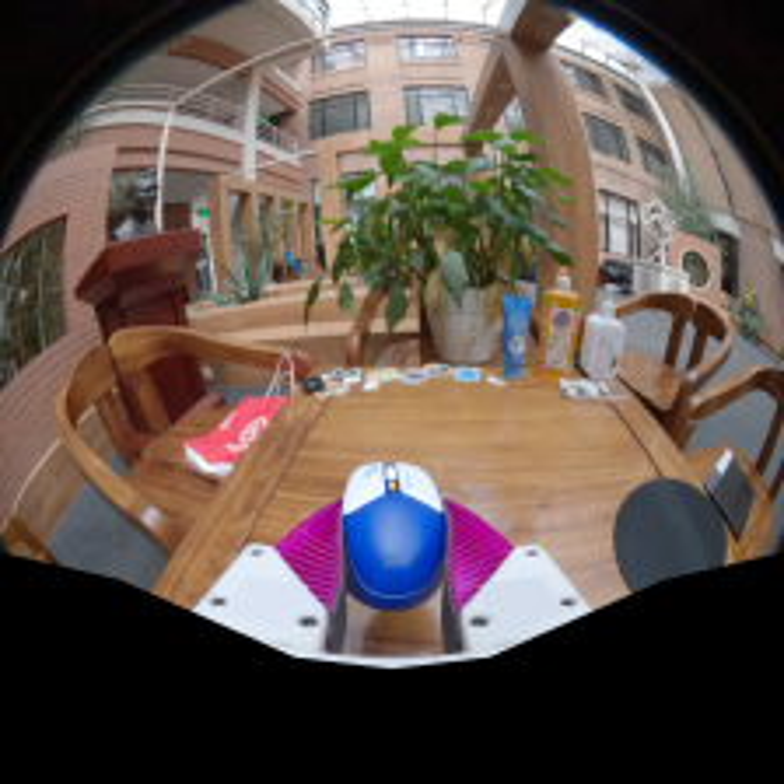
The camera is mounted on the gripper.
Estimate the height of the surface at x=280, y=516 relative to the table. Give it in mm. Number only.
0

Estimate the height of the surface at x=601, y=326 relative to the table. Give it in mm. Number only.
118

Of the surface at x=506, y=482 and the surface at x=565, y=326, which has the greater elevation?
surface at x=565, y=326

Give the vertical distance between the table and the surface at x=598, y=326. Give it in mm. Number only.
117

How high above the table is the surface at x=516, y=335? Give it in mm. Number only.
86

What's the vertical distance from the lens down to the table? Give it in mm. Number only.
259

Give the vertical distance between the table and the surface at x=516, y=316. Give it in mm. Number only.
121

